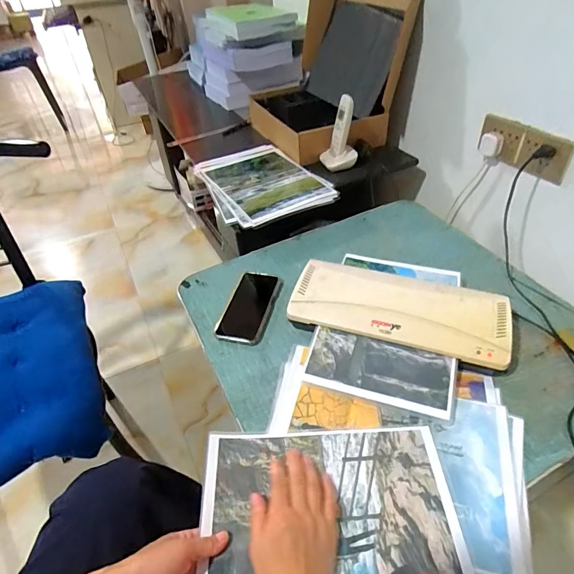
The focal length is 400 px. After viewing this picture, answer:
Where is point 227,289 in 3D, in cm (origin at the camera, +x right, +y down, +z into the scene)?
(-11.3, 0.5, 76.6)

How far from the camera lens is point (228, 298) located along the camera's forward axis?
744mm

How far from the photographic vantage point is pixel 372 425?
0.551 meters

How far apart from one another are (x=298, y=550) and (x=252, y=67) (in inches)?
54.39

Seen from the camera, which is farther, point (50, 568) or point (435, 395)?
point (435, 395)

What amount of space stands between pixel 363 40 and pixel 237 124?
1.468 feet

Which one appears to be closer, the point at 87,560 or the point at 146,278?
the point at 87,560

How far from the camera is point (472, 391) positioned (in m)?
0.585

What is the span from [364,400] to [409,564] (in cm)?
19.8

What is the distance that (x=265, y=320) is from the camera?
0.690 metres

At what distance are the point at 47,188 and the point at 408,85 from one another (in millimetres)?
2288

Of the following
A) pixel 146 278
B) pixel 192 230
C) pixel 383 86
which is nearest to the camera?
pixel 383 86

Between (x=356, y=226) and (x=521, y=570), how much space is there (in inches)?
25.82

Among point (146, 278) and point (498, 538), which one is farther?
point (146, 278)

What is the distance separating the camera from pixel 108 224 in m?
2.134

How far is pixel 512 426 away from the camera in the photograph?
54.2cm

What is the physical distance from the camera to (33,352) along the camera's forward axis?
66.8 centimetres

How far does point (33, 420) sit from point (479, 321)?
0.674 m

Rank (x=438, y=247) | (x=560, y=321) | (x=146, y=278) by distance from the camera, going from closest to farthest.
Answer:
(x=560, y=321) < (x=438, y=247) < (x=146, y=278)

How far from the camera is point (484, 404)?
1.865 ft

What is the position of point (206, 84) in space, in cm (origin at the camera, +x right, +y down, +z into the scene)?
(-30.5, -76.4, 151.2)

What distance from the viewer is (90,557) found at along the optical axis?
0.418 m

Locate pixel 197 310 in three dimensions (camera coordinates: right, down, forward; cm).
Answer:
(-16.5, 4.3, 74.3)
